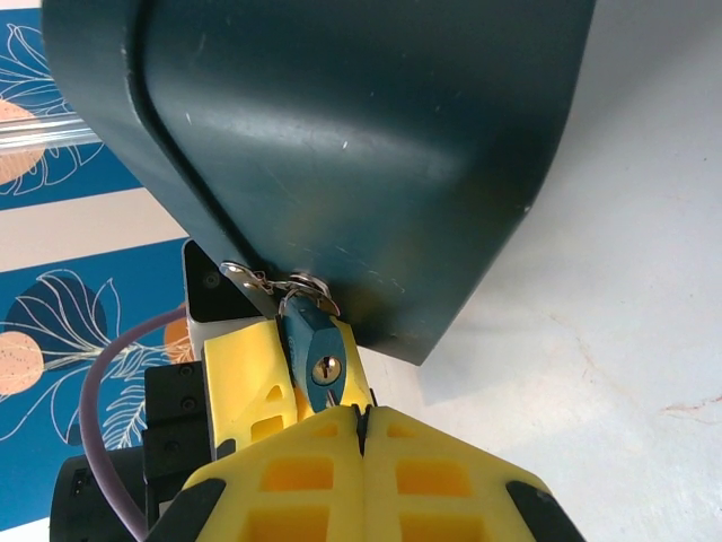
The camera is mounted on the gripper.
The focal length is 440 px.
> Looking at this photo, would you say the pale table near 632,317 is nearer to the camera than the tin near 340,137?
nope
> Is it more than 0.085 m from the camera to the spot at pixel 188,461?
yep
> Depth to the padlock near 313,343, please.
0.12 m
> Is the round brass keyhole near 327,368 located more distant from the camera compared to the spot at pixel 499,396?
nope
> The spot at pixel 84,499 is how far from the camera?
0.21 m
> The tin near 340,137 and the padlock near 313,343: distance?
0.06 m
